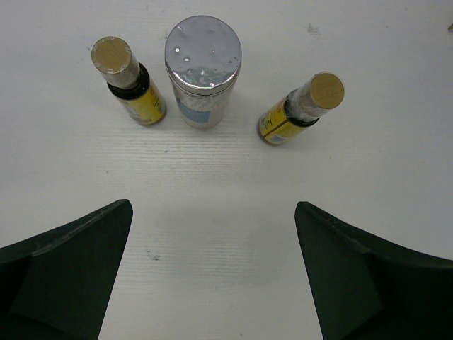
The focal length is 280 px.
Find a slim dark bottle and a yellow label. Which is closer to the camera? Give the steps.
Slim dark bottle: at (129, 81), depth ≈ 21.0 cm
Yellow label: at (277, 129), depth ≈ 28.7 cm
Comparison: 21.0 < 28.7
Closer: slim dark bottle
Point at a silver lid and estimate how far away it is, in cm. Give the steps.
Position in the image: (203, 52)
Opposite edges: (203, 15), (203, 94)
Size in the image = 94 - 15 = 79 px
Physical size ≈ 5.7 cm
Distance from the camera = focal length * physical size / size in the image = 280 * 5.7 / 79 = 20.2 cm
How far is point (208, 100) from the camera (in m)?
0.225
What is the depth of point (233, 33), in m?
0.202
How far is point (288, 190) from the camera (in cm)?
35.2
